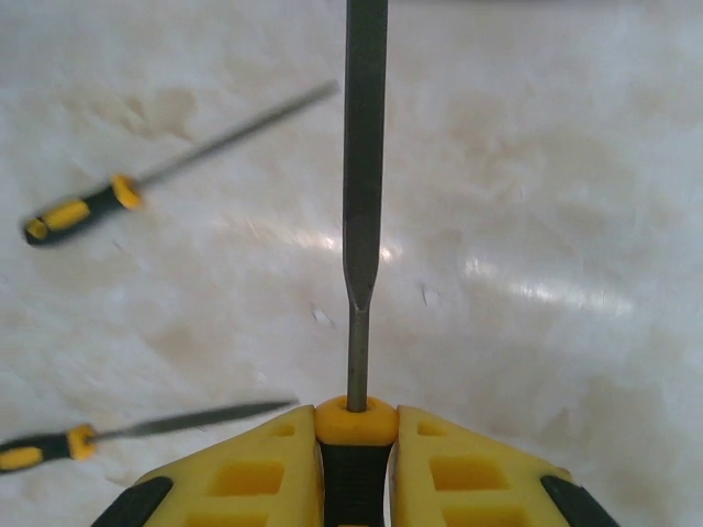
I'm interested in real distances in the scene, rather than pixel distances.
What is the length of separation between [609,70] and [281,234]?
157 millimetres

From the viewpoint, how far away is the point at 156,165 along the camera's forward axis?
0.214 metres

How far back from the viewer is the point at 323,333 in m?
0.202

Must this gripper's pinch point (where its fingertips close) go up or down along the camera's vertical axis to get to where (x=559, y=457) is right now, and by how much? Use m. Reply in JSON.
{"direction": "down", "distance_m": 0.046}

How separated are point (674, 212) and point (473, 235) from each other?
0.080 m

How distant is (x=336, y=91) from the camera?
0.197m

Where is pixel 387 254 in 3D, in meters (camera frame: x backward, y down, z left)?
(-0.196, -0.006, -0.016)

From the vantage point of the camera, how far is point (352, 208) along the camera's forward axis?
0.252 feet

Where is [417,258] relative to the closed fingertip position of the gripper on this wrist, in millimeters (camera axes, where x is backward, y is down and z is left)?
(-100, -40, -29)

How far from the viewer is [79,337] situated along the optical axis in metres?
0.225

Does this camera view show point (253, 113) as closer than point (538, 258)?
No

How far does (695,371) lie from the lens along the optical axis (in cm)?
17.5

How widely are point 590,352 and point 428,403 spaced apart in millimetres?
72

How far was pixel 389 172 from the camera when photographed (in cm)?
19.4

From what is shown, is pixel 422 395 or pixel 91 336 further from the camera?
pixel 91 336

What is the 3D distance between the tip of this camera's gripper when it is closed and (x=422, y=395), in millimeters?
108

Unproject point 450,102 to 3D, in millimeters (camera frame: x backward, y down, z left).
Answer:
(-189, -73, -43)

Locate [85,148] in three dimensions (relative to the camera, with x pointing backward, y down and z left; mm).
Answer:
(-221, -62, 138)

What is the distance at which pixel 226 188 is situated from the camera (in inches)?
8.18

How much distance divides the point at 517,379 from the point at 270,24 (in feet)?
0.647

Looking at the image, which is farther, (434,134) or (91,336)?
(91,336)

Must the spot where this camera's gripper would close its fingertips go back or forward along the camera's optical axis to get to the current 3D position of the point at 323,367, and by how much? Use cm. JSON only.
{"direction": "forward", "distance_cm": 10.9}

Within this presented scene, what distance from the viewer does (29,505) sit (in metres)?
0.233

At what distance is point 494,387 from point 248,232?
13.3 cm
